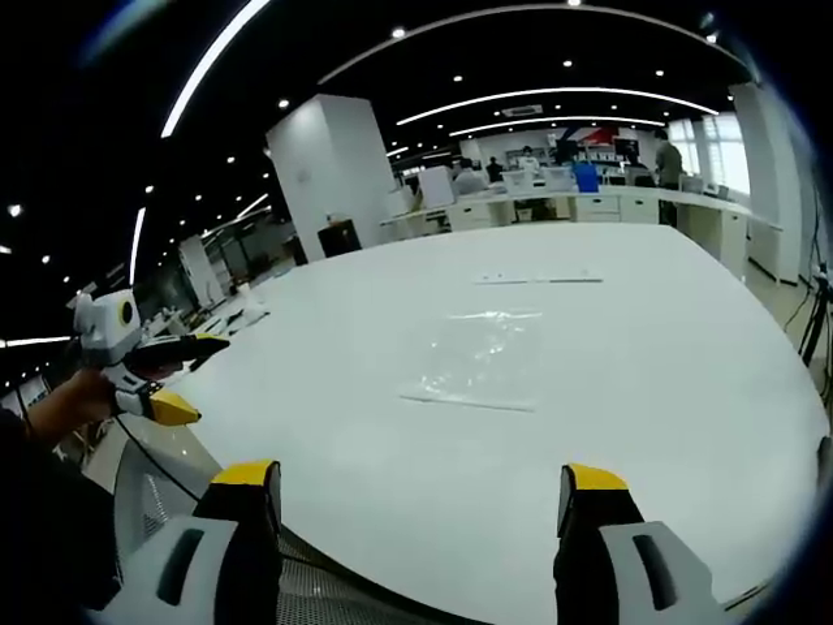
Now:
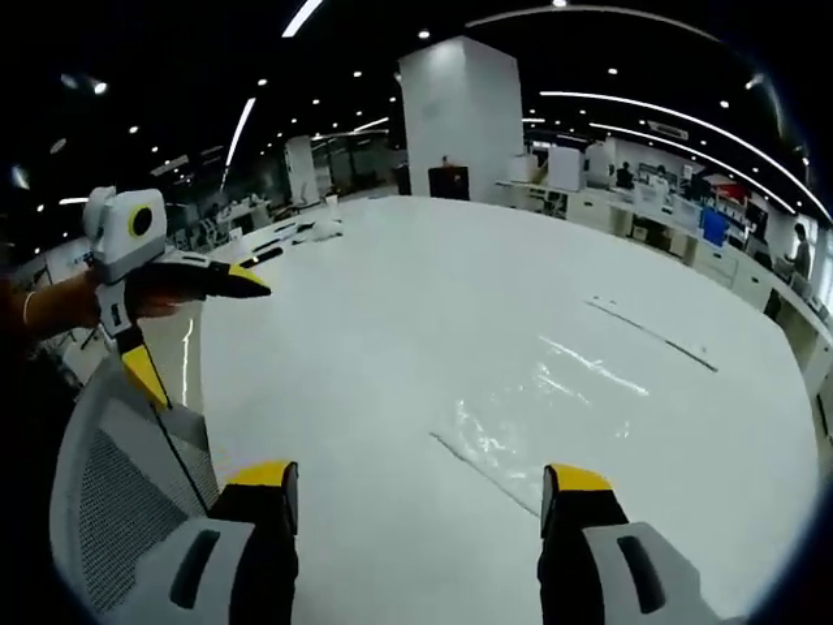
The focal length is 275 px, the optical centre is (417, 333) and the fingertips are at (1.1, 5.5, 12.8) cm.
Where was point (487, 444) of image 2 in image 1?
[435, 384]
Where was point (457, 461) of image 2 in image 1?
[428, 404]
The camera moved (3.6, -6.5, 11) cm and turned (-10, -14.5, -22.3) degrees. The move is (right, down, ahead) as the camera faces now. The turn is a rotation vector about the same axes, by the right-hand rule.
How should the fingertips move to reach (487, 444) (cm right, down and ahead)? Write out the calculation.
In image 1: (435, 384)
Lens distortion: too large to triangulate
Depth by eye ≈ 23.0 cm
Right of the camera ≈ 6.3 cm
Down from the camera ≈ 10.2 cm
Offset = (right, down, depth) - fingertips = (6.3, 10.2, 23.0) - (1.1, 5.5, 12.8) = (5.2, 4.7, 10.2) cm
Between the fingers? no
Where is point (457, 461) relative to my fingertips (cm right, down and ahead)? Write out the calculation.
In image 1: (428, 404)
Lens distortion: too large to triangulate
Depth by eye ≈ 22.0 cm
Right of the camera ≈ 3.5 cm
Down from the camera ≈ 11.2 cm
Offset = (right, down, depth) - fingertips = (3.5, 11.2, 22.0) - (1.1, 5.5, 12.8) = (2.4, 5.7, 9.2) cm
Between the fingers? no
